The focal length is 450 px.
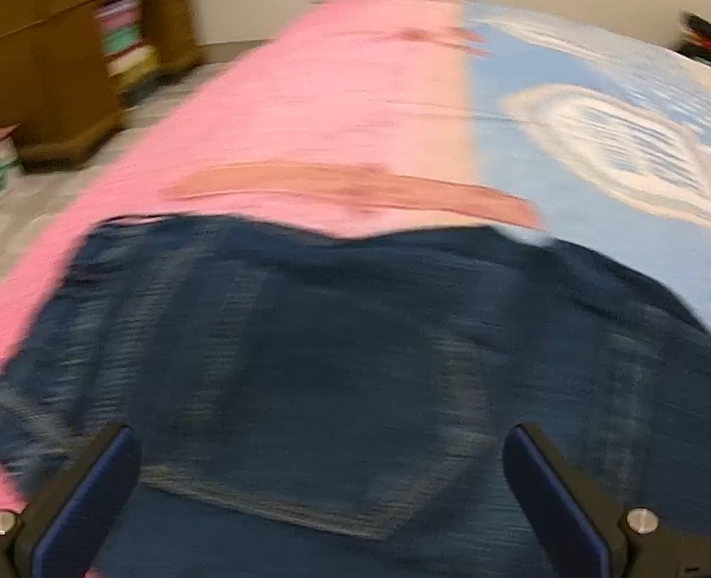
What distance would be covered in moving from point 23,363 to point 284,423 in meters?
0.143

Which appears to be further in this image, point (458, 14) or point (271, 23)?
point (271, 23)

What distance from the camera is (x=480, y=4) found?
41.43 inches

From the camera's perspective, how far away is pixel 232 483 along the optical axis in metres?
0.174

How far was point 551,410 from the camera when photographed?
0.202m

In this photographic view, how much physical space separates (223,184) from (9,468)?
0.808 feet

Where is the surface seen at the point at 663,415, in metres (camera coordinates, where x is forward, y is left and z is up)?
(0.200, -0.176, -0.069)

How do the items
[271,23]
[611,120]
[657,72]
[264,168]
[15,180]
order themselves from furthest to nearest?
[271,23] > [15,180] > [657,72] > [611,120] > [264,168]

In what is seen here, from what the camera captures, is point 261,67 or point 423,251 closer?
point 423,251

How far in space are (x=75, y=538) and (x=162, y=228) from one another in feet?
0.687

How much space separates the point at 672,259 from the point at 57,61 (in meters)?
1.670

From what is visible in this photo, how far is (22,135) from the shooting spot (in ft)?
4.136

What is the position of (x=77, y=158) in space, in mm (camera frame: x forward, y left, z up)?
(1317, 980, 477)

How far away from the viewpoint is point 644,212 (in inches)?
14.42

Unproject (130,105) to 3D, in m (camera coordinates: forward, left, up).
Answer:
(1.685, 0.988, 0.834)

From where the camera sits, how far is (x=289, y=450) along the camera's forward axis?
18.2cm

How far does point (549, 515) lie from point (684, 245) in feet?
1.234

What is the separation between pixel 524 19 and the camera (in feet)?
3.179

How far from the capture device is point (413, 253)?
0.230 m

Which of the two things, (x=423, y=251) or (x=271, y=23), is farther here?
(x=271, y=23)

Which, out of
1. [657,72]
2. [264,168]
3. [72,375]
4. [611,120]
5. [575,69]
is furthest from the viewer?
[657,72]

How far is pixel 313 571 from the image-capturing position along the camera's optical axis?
0.155 meters

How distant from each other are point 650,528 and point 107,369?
0.720ft
